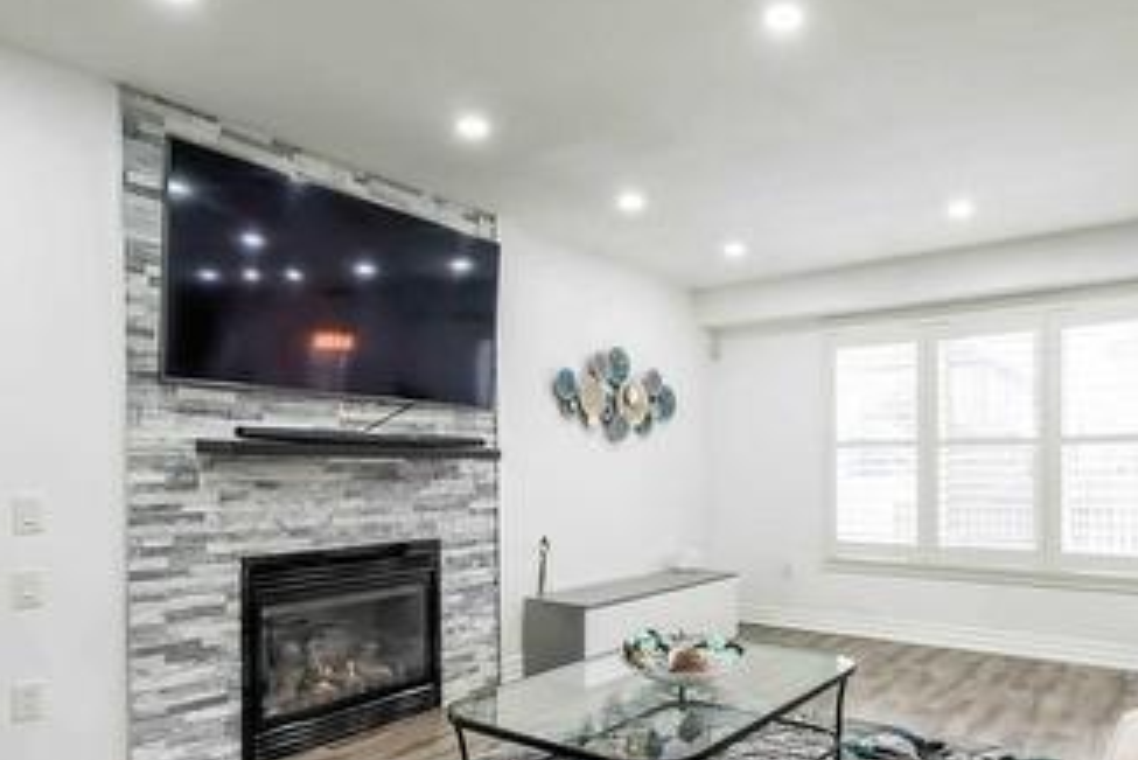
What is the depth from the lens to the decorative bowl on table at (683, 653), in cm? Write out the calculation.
Edges: (621, 646), (743, 657)
True size parallel to the image plane ≈ 39.2 cm
Size in pixels = sqrt((743 - 621)^2 + (657 - 646)^2) = 122 px
Focal length ≈ 810 px
Depth = focal length * true size / size in pixels = 810 * 39.2 / 122 = 260.3 cm
